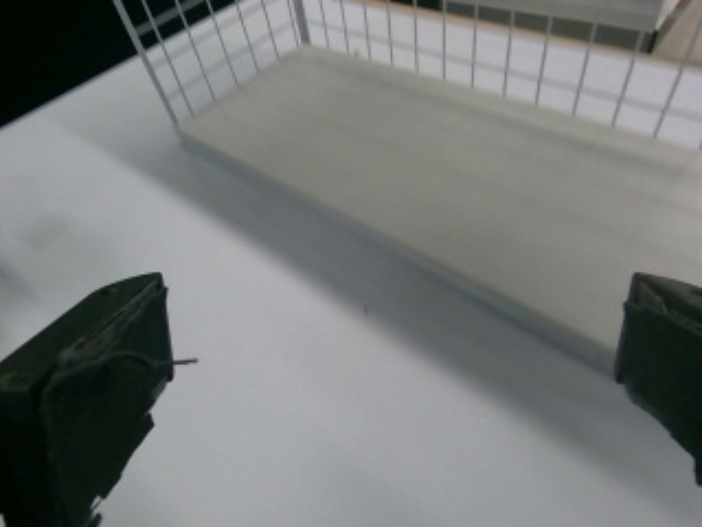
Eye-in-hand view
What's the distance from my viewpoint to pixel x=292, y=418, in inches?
roughly 9.0 inches

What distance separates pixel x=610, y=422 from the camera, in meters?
roughly 0.204 meters

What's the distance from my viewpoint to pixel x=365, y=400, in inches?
roughly 9.0 inches

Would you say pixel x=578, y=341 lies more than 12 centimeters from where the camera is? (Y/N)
Y

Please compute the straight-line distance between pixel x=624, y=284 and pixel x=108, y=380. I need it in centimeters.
roughly 23.1 centimeters

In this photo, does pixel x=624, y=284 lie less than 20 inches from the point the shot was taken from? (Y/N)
Y

